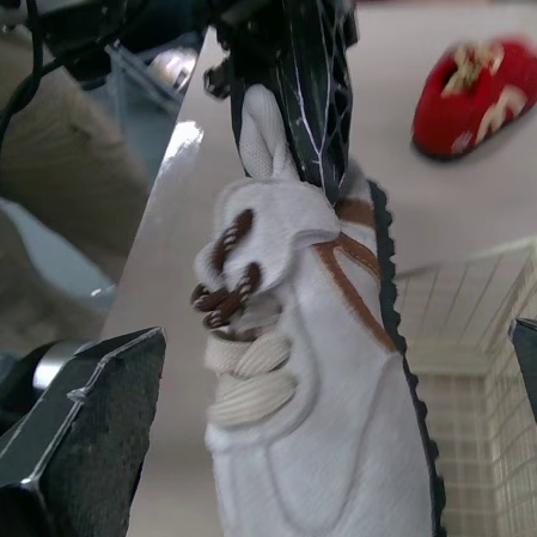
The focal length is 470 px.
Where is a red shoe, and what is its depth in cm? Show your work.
Pixel: (482, 86)
Endpoints: (445, 54), (498, 129)
Apparent span = √((498 − 445)² + (129 − 54)²) = 92 px
Physical span ≈ 7.5 cm
Depth = focal length × physical span / apparent span = 470 × 7.5 / 92 = 38.3 cm
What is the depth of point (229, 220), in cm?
13.5
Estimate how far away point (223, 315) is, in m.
0.121
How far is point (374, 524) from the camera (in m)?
0.106
